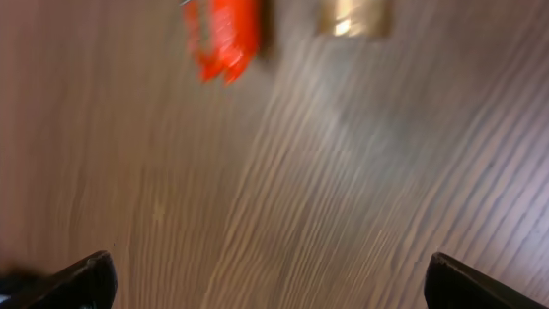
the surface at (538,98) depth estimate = 23.6 centimetres
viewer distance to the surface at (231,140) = 32.5 centimetres
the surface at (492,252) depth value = 27.5 centimetres
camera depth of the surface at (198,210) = 36.0 centimetres
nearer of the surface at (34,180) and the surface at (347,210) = The surface at (347,210)
